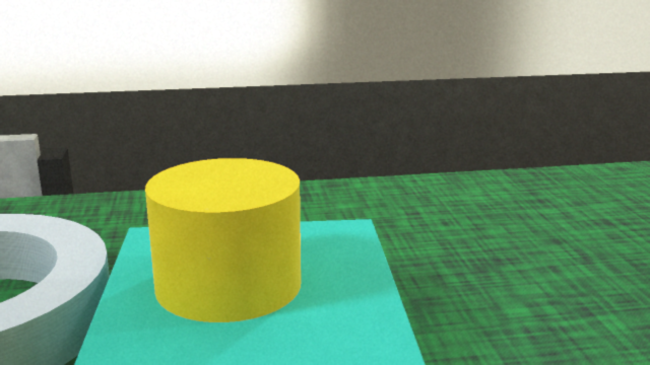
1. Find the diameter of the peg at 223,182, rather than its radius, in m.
approx. 0.052m
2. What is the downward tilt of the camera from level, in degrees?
approx. 21 degrees
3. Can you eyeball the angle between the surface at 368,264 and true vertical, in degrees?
approx. 90 degrees
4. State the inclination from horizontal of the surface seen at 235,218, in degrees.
approx. 90 degrees
